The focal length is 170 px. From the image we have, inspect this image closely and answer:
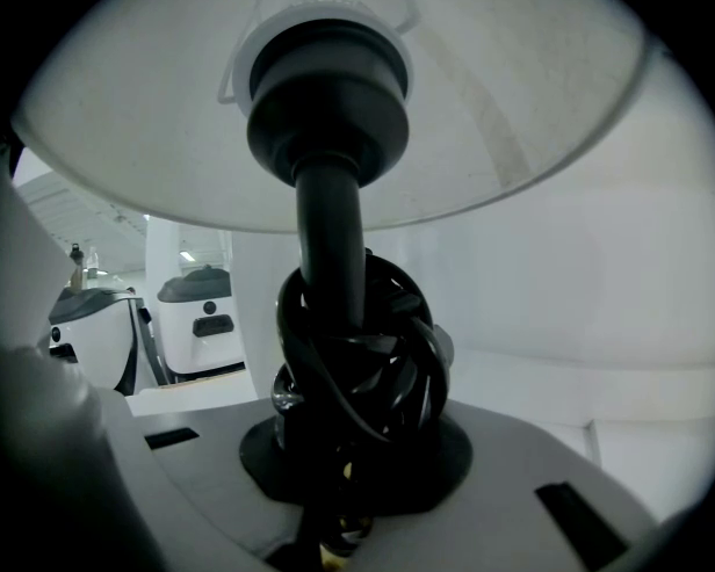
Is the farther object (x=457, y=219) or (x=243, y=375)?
(x=243, y=375)

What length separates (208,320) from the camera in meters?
0.581

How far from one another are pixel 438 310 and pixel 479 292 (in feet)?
0.215

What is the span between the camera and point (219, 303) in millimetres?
618

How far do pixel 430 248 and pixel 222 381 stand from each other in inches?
20.21

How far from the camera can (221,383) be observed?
0.309m

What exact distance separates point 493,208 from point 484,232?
32 mm

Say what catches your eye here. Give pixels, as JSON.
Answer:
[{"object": "black cord", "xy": [374, 341]}]

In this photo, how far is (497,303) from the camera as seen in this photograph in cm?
17.6

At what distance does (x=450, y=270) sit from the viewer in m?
0.222

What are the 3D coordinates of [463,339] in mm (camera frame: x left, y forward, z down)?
(-144, 210, 72)

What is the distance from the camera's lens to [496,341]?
176 millimetres

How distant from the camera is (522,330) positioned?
0.151 meters

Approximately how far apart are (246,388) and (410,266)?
39.2 cm

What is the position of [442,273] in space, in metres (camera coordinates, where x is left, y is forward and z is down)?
(-0.120, 0.232, -0.018)

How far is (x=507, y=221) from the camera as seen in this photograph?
0.158 metres

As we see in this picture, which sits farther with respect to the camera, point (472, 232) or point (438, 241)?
point (438, 241)

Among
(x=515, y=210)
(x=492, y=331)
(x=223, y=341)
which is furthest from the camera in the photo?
(x=223, y=341)
